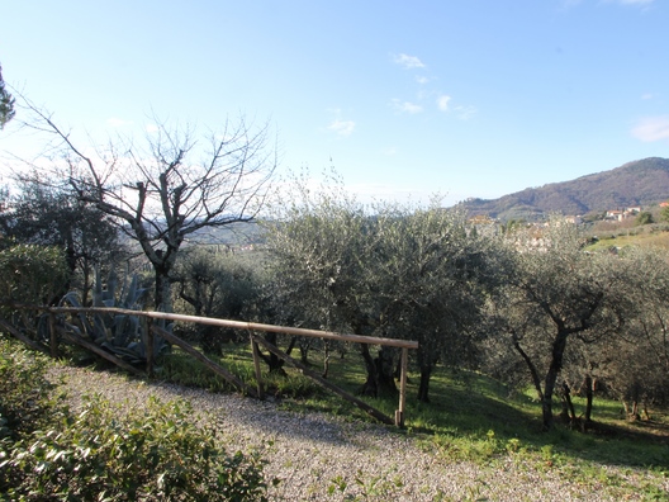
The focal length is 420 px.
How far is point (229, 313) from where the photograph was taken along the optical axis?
628 inches

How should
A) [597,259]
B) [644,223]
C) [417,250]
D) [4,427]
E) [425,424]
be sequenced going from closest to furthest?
1. [4,427]
2. [425,424]
3. [417,250]
4. [597,259]
5. [644,223]

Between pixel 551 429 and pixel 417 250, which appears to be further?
pixel 551 429

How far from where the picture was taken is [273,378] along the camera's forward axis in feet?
23.7

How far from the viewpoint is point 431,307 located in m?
8.35

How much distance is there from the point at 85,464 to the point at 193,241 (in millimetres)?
10349

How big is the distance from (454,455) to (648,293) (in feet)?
26.5

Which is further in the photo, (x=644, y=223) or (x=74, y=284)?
(x=644, y=223)

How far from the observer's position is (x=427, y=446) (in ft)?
16.5

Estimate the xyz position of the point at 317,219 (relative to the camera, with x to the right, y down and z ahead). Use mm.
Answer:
(-353, -668, 9086)

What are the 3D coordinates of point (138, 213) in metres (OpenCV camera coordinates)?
(-5.36, -1.03, 11.89)

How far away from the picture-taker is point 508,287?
10.1 m

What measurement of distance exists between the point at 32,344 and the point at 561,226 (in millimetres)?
12027

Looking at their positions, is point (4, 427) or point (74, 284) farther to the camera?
point (74, 284)

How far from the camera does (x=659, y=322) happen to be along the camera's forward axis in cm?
1193

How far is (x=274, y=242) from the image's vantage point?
29.5ft

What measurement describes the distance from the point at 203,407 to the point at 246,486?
12.7 feet

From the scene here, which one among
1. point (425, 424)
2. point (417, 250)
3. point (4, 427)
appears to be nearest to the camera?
point (4, 427)

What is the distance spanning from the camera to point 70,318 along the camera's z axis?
8299 millimetres

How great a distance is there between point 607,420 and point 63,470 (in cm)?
1775

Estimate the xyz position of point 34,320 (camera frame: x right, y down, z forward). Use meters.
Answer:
(-6.19, 1.43, 9.09)

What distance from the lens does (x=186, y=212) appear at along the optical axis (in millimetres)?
12197

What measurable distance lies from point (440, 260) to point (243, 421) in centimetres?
485
